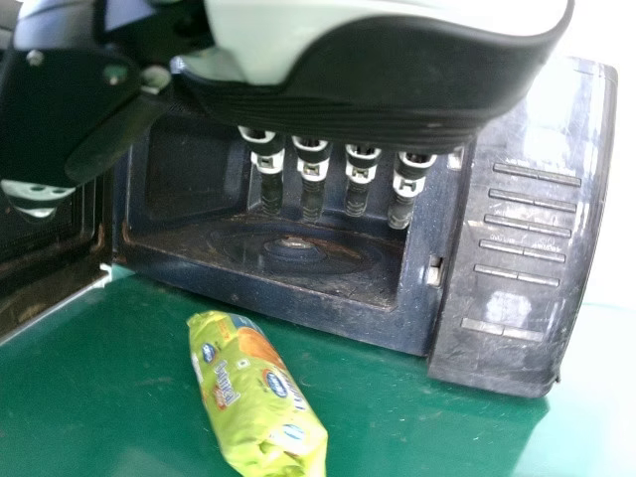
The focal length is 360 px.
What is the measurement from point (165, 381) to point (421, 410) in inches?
7.15

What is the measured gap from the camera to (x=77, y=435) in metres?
0.15

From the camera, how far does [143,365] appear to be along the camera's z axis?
23.3 cm

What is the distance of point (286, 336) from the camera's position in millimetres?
317

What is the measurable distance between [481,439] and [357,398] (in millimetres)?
92

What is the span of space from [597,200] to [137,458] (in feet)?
1.06

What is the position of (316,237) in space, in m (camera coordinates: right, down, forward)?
(-0.023, 0.032, 0.520)

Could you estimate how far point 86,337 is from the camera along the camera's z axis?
24.6 centimetres

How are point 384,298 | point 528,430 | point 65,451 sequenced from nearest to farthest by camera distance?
point 65,451, point 528,430, point 384,298

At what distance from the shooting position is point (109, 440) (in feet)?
0.51

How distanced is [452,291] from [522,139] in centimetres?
11.6

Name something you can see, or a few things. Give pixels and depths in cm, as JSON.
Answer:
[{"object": "biscuit packet", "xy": [249, 392], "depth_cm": 16.7}]

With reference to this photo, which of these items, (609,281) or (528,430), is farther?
(609,281)

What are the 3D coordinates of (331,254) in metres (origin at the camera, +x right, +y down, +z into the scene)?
(-0.001, 0.050, 0.448)

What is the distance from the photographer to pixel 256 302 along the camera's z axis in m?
0.33

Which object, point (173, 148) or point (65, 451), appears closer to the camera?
point (65, 451)

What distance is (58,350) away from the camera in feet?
0.71

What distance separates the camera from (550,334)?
22.5 centimetres
